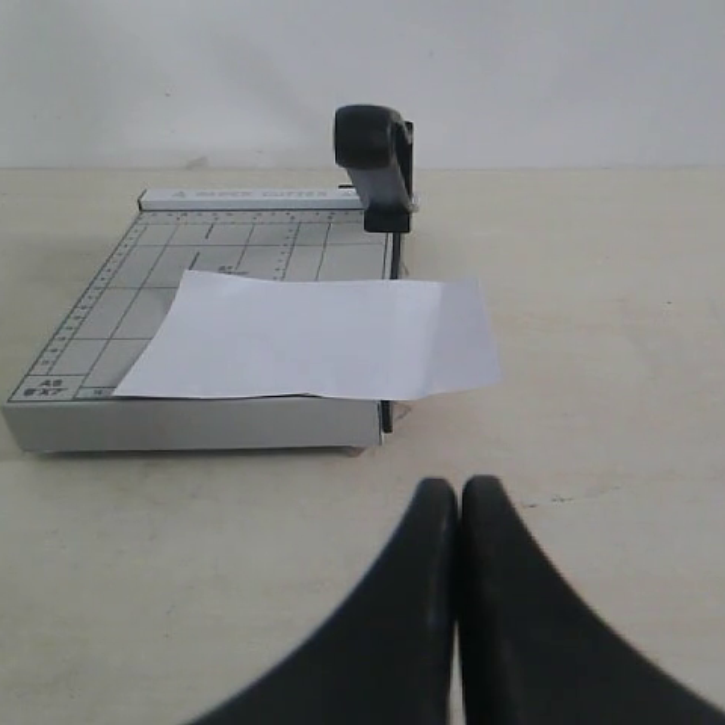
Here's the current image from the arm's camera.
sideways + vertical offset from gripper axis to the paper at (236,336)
left: 4.6 inches, down: 2.7 inches
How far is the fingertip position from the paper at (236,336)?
~12.0 inches
